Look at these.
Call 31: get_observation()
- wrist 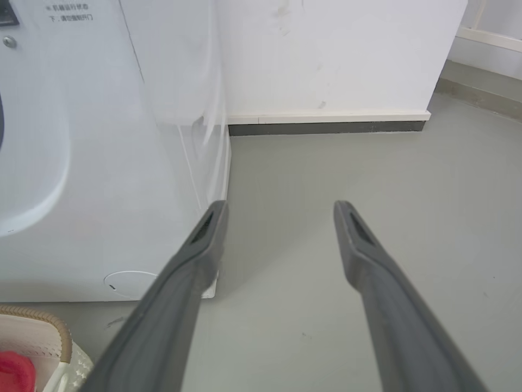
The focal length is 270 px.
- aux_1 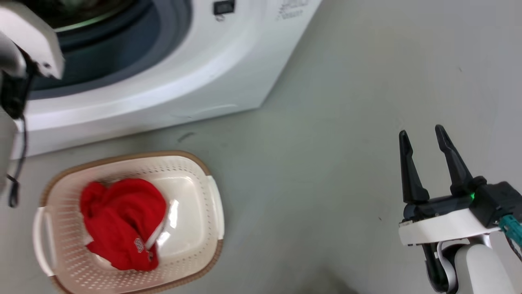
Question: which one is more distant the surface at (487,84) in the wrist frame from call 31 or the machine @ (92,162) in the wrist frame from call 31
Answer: The surface at (487,84) in the wrist frame from call 31

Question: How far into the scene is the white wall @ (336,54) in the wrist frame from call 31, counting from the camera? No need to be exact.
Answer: 778 mm

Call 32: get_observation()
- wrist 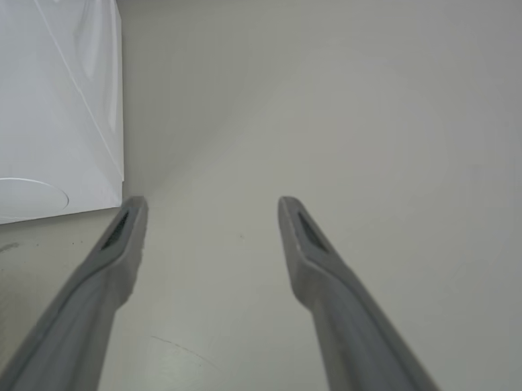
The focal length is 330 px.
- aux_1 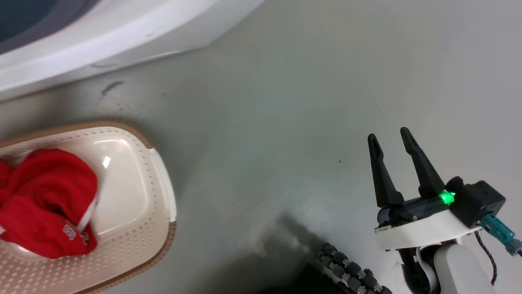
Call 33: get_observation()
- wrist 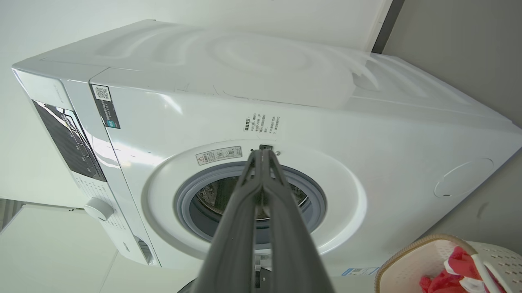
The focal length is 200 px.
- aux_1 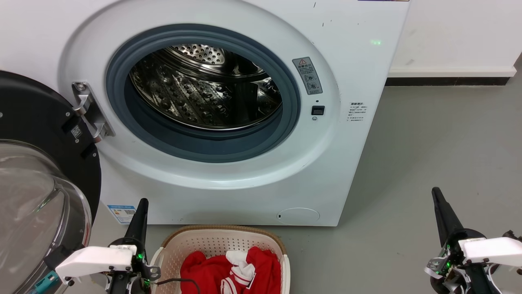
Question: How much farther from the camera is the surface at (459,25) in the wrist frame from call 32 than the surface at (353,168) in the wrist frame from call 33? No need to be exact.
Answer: 395 mm

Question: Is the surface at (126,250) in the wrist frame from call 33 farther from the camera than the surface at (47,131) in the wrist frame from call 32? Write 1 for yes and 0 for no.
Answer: 1

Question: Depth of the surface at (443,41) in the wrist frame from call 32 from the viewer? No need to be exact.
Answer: 717 mm

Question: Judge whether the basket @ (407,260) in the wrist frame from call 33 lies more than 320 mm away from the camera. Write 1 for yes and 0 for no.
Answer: 1

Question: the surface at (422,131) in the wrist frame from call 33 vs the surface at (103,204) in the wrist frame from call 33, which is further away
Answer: The surface at (103,204) in the wrist frame from call 33

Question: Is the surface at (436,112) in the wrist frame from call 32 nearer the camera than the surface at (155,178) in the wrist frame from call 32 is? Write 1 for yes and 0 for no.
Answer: 0

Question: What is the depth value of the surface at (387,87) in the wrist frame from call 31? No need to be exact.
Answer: 843 mm

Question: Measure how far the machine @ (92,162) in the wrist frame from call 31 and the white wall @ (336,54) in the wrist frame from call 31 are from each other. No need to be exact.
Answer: 747 mm

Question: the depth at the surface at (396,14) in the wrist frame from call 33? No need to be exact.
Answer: 740 mm

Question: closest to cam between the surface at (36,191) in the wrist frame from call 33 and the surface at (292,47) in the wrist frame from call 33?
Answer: The surface at (292,47) in the wrist frame from call 33

